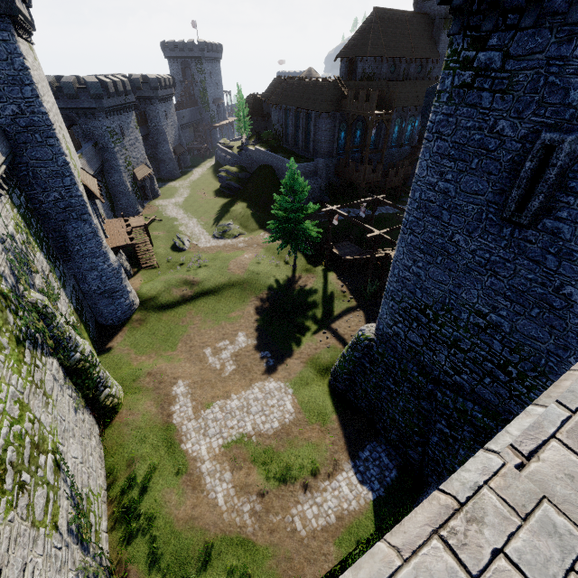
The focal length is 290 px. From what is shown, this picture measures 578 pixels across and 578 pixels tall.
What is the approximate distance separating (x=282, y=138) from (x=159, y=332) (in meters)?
38.7

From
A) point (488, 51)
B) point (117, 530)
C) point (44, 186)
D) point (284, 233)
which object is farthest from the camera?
point (284, 233)

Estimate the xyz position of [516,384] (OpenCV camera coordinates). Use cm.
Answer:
(810, 340, 1031)

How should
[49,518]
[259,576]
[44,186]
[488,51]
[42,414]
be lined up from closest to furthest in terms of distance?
[488,51]
[49,518]
[42,414]
[259,576]
[44,186]

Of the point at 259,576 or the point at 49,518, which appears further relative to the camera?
the point at 259,576

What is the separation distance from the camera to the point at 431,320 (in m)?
12.7

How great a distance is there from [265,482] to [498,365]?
1222cm

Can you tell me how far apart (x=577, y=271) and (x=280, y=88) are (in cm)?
5084

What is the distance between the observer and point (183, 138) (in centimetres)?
7050

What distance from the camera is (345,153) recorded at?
43.5m

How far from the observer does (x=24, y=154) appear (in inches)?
695

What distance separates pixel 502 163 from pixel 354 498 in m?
15.4

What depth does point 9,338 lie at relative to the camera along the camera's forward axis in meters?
10.7

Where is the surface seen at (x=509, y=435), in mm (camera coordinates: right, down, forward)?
(930, 618, 1217)

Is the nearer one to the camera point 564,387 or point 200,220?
point 564,387

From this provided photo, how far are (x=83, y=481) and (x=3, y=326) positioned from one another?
24.4 feet

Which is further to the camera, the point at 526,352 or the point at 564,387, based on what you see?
the point at 526,352

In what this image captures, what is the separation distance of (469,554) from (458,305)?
12091mm

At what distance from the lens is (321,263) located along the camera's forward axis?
1272 inches

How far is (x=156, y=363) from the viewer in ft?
71.1

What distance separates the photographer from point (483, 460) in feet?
3.73

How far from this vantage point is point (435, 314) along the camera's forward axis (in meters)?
12.4

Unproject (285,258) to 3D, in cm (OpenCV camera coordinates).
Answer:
(-36, -346, 3309)
